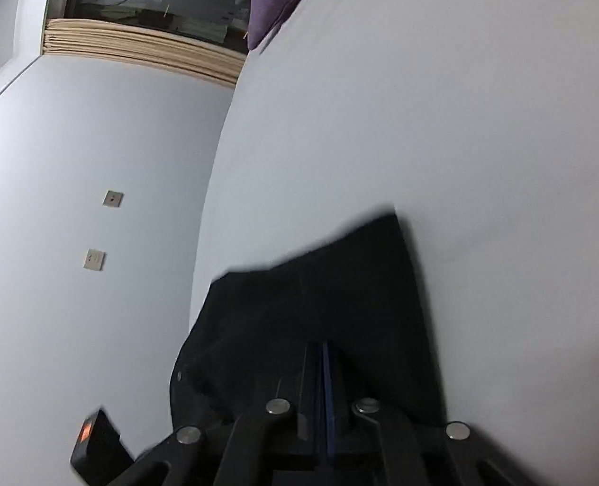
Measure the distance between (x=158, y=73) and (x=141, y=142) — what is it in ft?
2.70

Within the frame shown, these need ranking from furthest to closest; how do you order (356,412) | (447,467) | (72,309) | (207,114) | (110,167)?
(207,114) → (110,167) → (72,309) → (356,412) → (447,467)

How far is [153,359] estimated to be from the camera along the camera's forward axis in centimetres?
114.9

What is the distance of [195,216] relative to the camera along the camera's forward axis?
1.55 m

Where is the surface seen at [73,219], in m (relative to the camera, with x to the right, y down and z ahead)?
(-1.167, -0.154, 1.187)

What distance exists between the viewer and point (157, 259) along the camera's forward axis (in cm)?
135.0

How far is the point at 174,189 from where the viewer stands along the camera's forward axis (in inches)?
61.06

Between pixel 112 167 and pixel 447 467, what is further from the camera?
pixel 112 167

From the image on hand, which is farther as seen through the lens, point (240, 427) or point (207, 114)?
point (207, 114)

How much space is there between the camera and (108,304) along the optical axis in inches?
44.92

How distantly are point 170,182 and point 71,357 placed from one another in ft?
3.51

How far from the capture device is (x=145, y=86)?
175.5 centimetres

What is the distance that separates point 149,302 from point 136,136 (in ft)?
3.42

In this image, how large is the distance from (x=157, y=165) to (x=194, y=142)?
0.32 metres

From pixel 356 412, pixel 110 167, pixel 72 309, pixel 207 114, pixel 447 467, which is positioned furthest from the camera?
pixel 207 114

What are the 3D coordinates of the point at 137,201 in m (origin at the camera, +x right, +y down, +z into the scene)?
(-0.871, -0.242, 1.407)

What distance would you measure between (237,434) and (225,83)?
8.212 ft

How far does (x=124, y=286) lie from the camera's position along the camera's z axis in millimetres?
1212

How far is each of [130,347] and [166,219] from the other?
2.240 feet

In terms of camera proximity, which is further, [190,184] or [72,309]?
[190,184]

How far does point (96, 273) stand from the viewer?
1.16 meters

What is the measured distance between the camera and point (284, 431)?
6.9cm

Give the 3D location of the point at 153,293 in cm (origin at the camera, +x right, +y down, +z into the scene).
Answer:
(-70.3, 22.4, 127.3)
